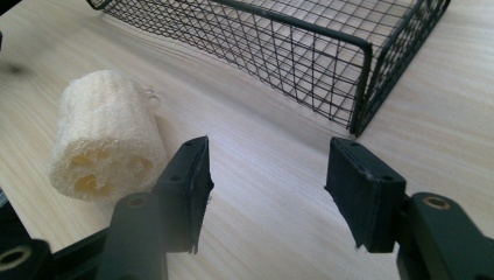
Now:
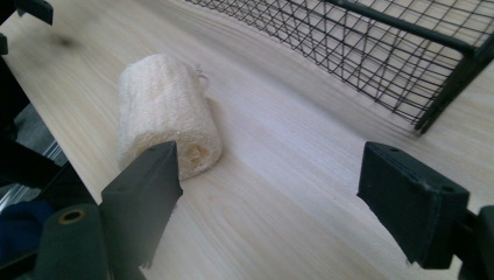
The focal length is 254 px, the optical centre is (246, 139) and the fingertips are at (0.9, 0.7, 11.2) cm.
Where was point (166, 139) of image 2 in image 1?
[103, 147]
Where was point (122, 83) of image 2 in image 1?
[64, 97]
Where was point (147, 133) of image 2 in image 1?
[81, 140]
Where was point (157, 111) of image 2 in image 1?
[95, 119]
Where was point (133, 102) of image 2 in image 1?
[71, 112]
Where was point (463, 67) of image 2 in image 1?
[368, 65]
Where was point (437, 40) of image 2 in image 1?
[340, 38]
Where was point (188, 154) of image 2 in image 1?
[130, 167]
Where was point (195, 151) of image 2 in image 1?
[138, 163]
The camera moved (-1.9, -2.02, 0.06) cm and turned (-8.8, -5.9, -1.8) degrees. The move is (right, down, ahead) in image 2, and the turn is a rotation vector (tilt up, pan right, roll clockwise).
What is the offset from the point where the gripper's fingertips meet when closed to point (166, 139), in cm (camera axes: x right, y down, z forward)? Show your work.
Match in image 1: (103, 147)
Lens distortion: small
Corrected for the turn = (103, 147) rotated by (8.8, 5.9, 1.8) degrees = (135, 104)
Parallax in y = 104 - 139 = -35 px
Pixels from centre = 104 - 139 = -35 px
Depth = (focal length * move down - pixels from centre * move ahead) / parallax = (254 * (-2.02) - (-35) * 0.06) / (-35) = (-513.08 - (-2.1)) / (-35) = -510.98 / (-35) = 14.6 cm
Right of the camera = (x - centre x) * depth / focal length = (166 - 246) * 14.6 / 254 = -4.6 cm
Down from the camera = (y - centre y) * depth / focal length = (139 - 139) * 14.6 / 254 = 0.0 cm
Offset = (right, down, depth) - fingertips = (-4.6, 0.0, 14.6) - (0.9, 0.7, 11.2) = (-5.5, -0.7, 3.4) cm
Would the fingertips close on that exact spot? no
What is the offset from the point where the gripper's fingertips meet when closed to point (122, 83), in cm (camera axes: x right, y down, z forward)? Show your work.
Match in image 1: (64, 97)
Lens distortion: small
Corrected for the turn = (64, 97) rotated by (8.8, 5.9, 1.8) degrees = (97, 54)
Parallax in y = 54 - 83 = -29 px
Pixels from centre = 54 - 139 = -85 px
Depth = (focal length * move down - pixels from centre * move ahead) / parallax = (254 * (-2.02) - (-85) * 0.06) / (-29) = (-513.08 - (-5.1)) / (-29) = -507.98 / (-29) = 17.5 cm
Right of the camera = (x - centre x) * depth / focal length = (122 - 246) * 17.5 / 254 = -8.5 cm
Down from the camera = (y - centre y) * depth / focal length = (83 - 139) * 17.5 / 254 = -3.9 cm
Offset = (right, down, depth) - fingertips = (-8.5, -3.9, 17.5) - (0.9, 0.7, 11.2) = (-9.4, -4.6, 6.3) cm
Would the fingertips close on that exact spot? no
